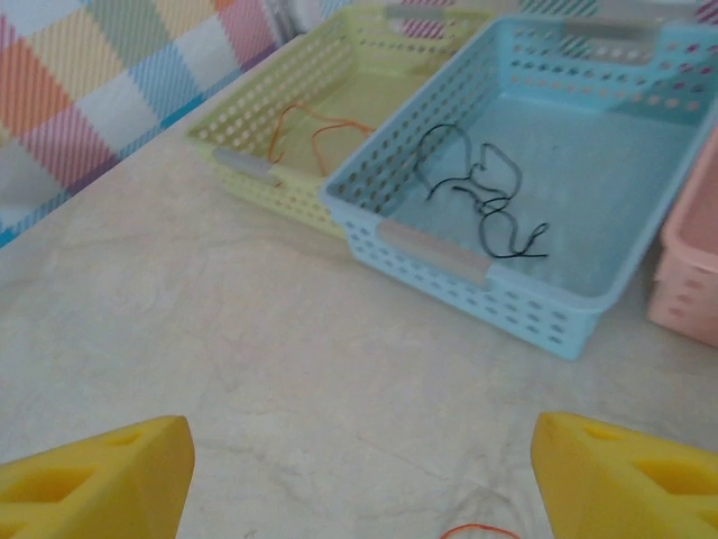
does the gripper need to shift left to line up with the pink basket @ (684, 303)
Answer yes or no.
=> no
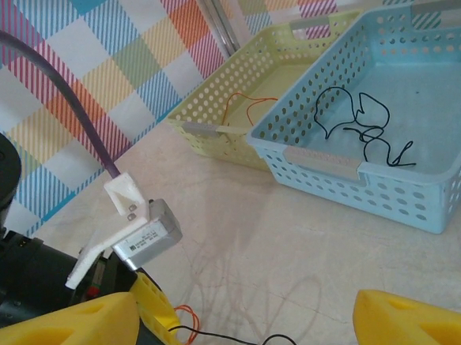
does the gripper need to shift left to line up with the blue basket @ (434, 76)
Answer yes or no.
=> no
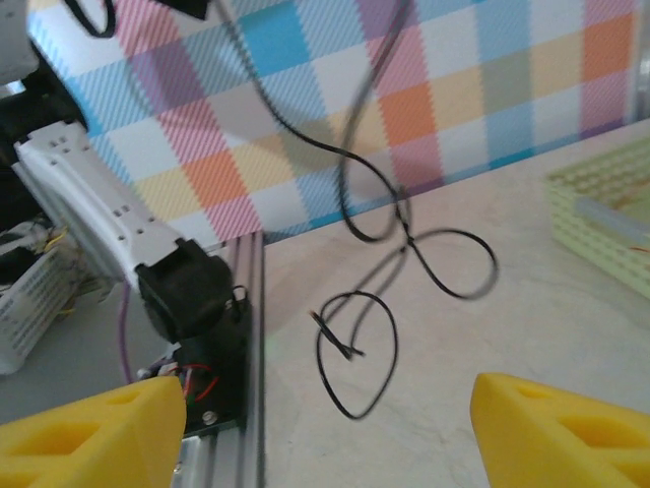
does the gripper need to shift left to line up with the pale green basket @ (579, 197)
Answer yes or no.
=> no
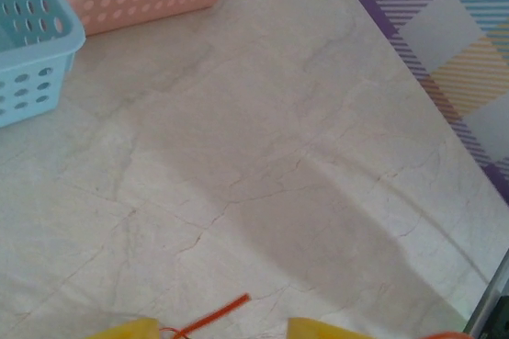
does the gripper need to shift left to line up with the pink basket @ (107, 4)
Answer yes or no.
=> yes
